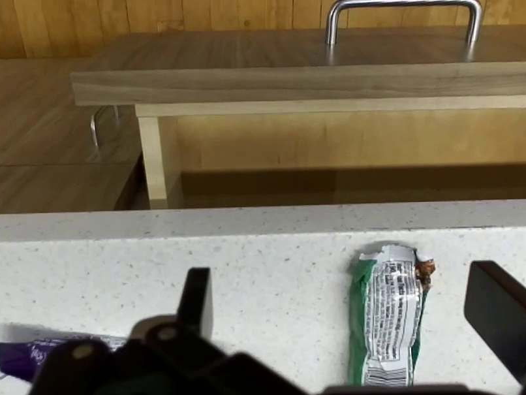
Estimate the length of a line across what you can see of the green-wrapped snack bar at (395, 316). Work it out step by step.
Actual size ≈ 4.2 cm
Edges: (349, 311), (421, 320)
Size in the image = √((421 - 349)² + (320 - 311)²) = 73 px
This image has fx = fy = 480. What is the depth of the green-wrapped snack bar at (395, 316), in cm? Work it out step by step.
Depth = focal length × actual size / size in the image = 480 × 4.2 / 73 = 27.6 cm
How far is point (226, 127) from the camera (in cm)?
40.6
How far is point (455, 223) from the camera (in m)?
0.286
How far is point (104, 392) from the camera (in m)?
0.101
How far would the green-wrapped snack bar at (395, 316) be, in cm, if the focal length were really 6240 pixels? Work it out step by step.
Depth = focal length × actual size / size in the image = 6240 × 4.2 / 73 = 359.0 cm
